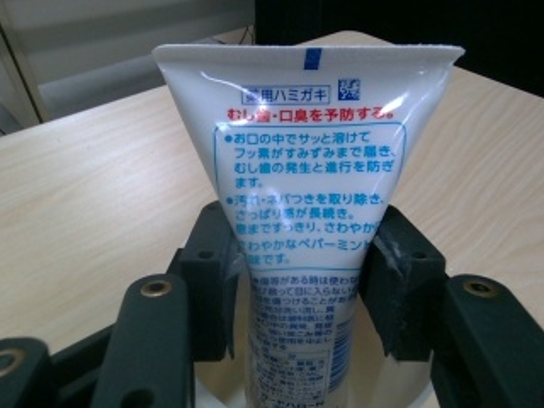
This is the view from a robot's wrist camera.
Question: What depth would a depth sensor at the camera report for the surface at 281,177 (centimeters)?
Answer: 8.1 cm

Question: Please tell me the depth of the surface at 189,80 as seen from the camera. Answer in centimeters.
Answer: 7.9 cm

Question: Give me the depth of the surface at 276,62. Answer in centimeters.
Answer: 7.7 cm

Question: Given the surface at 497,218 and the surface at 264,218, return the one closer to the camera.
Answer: The surface at 264,218

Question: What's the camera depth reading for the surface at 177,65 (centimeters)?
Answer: 7.8 cm

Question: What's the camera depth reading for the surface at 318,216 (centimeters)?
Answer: 8.2 cm

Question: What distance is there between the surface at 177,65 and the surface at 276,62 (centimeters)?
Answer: 2.1 cm

